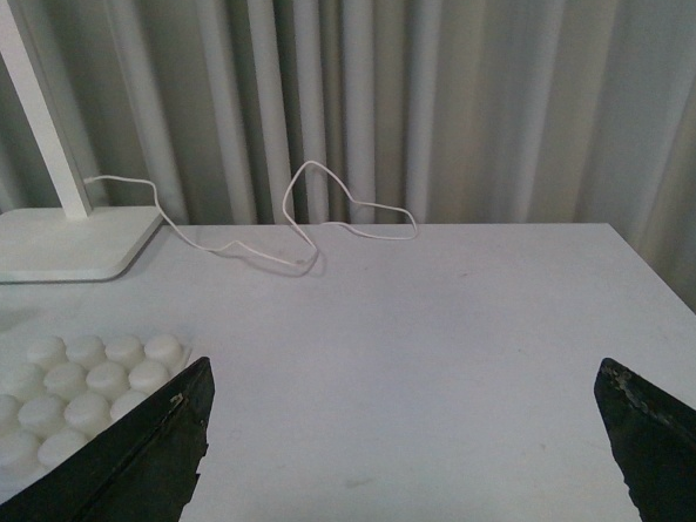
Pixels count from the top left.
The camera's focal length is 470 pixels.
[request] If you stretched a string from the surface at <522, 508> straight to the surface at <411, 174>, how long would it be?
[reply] 409 millimeters
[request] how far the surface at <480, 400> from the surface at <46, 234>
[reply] 520 millimeters
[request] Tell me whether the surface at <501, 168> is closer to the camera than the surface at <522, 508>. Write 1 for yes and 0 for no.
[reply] 0
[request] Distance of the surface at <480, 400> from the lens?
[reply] 344 millimeters
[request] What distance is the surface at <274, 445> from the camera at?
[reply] 318 millimeters
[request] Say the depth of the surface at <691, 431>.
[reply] 74 millimeters
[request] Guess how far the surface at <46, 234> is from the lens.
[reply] 555 millimeters
